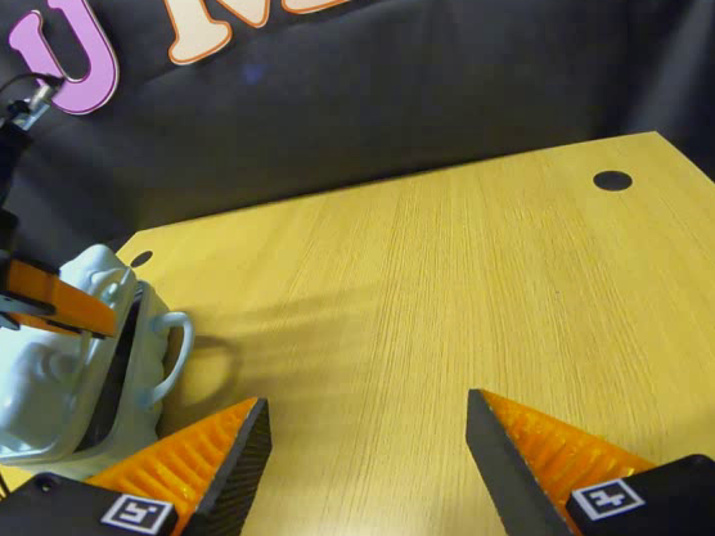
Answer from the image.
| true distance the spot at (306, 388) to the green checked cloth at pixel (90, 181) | Not in frame. |
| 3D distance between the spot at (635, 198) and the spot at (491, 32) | 33.1 centimeters. |
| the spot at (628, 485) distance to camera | 7.0 centimeters. |
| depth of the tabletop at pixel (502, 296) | 40.1 centimeters. |
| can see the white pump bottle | False. |
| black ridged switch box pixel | Black ridged switch box not found. |
